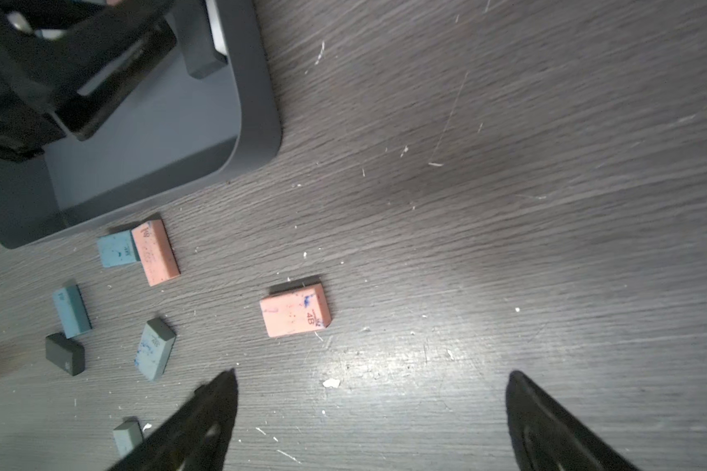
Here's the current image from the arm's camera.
The dark eraser located at (x=65, y=351), left of the hand or right of it?
left

The blue eraser located at (x=67, y=300), left of the hand or right of it?
left

The pink eraser located at (x=150, y=237), left of the hand or right of it?
left

How far is it, along the gripper's heading, from the fingertips to the blue eraser located at (x=67, y=300), in cm? Leave out the unit.
14.7

Give the depth of the pink eraser located at (x=150, y=237) relative to the camera. (in cm) Leave out the unit.
21.7

